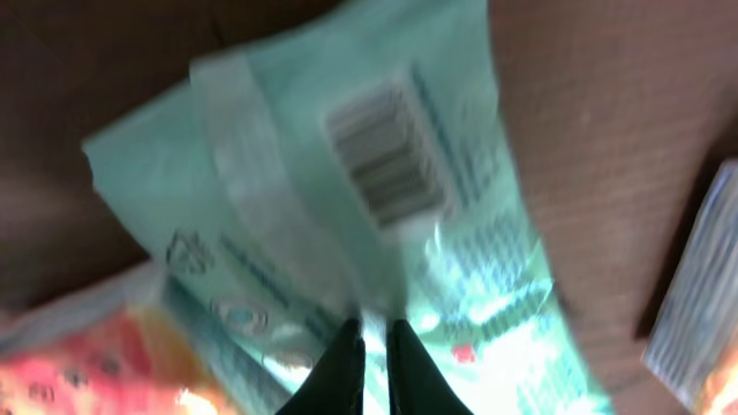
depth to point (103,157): 0.078 m
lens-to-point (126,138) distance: 0.074 m
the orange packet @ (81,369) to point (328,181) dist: 0.058 m
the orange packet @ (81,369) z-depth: 0.069 m
